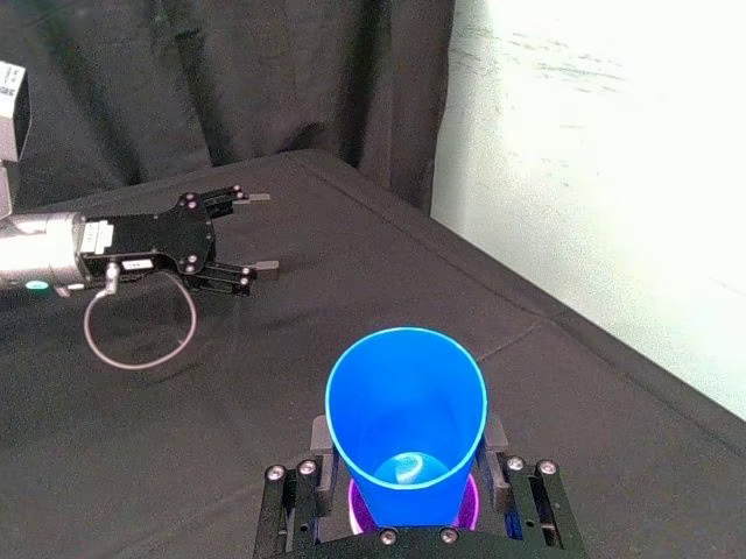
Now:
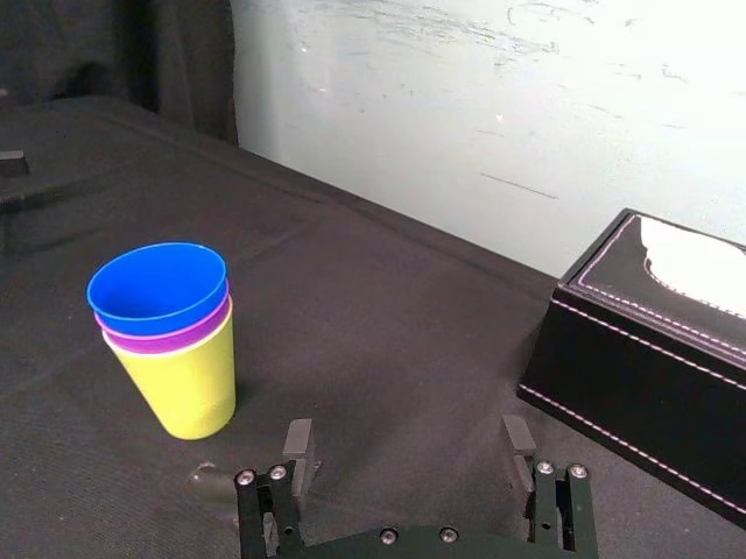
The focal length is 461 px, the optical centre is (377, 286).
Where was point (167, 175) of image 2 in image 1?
[373, 253]
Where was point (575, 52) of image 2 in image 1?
out of view
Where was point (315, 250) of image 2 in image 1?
[522, 378]
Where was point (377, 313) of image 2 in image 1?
[595, 484]
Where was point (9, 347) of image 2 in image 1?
[242, 441]
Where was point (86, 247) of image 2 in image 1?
[304, 332]
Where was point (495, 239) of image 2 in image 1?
[712, 352]
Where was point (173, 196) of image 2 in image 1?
[379, 280]
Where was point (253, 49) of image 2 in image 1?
[457, 107]
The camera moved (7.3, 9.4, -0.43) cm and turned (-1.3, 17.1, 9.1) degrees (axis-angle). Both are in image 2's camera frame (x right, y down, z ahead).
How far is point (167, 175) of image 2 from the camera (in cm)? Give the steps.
Same point in image 1: (373, 253)
Lens distortion: small
With the camera's turn undone = (373, 253) rotated by (1.3, -17.1, -9.1) degrees = (225, 253)
Disparity in y = 253 - 175 = 78 px
Pixels from centre = 253 - 286 = -33 px
Depth = (focal length * move down - pixels from centre * move ahead) / disparity = (461 * 9.4 - (-33) * (-0.43)) / 78 = (4333.4 - 14.19) / 78 = 4319.21 / 78 = 55.4 cm
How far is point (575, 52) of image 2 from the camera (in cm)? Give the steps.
Same point in image 1: out of view, so can't triangulate
Depth: about 54.8 cm
